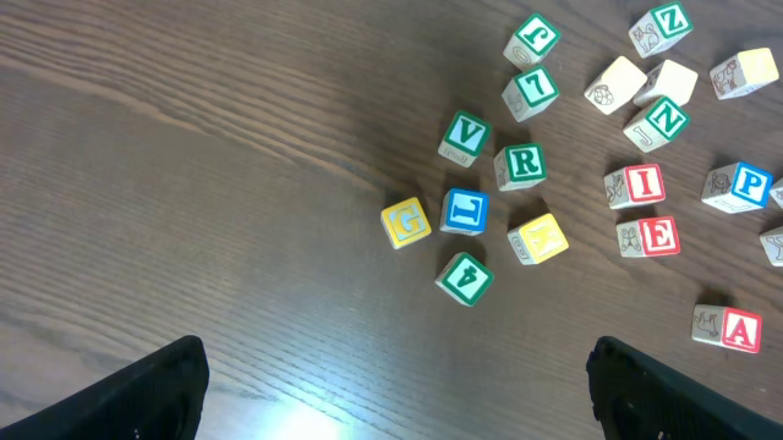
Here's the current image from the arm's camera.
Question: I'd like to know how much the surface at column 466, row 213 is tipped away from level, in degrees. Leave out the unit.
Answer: 1

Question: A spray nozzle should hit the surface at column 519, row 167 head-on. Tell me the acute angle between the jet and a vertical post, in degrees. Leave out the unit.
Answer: 1

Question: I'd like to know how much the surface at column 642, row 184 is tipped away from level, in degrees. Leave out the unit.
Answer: 2

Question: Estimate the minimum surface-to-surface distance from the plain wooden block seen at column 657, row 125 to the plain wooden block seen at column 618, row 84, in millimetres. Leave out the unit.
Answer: 14

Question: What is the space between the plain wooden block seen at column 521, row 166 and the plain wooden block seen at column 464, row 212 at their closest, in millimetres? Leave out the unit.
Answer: 21

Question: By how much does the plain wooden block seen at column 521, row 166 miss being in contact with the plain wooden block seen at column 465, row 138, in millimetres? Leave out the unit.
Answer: 14

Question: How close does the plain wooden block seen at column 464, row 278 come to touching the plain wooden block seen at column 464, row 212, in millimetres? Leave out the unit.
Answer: 17

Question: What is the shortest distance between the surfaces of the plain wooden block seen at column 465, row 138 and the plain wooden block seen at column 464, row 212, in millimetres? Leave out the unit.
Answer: 24

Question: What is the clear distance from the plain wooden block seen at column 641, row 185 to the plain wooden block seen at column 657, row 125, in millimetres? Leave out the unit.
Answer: 22

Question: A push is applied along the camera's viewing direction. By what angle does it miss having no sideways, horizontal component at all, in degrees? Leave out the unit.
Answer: 9

